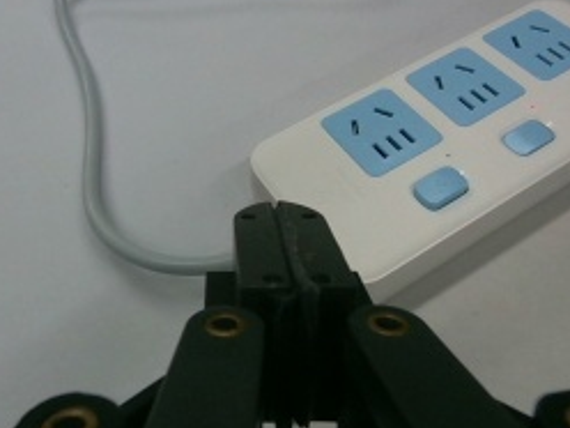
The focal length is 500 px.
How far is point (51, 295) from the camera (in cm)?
20.1
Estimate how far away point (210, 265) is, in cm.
18.3
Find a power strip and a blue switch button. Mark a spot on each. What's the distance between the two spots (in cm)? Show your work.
Power strip: at (440, 150), depth ≈ 18.5 cm
Blue switch button: at (442, 187), depth ≈ 17.4 cm
Offset in the image plane ≈ 1.5 cm
Depth offset = 18.5 - 17.4 = 1.1 cm
Total distance = √(offset in the image plane² + depth offset²) = √(1.5² + 1.1²) = 1.9 cm
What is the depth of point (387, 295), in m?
0.18
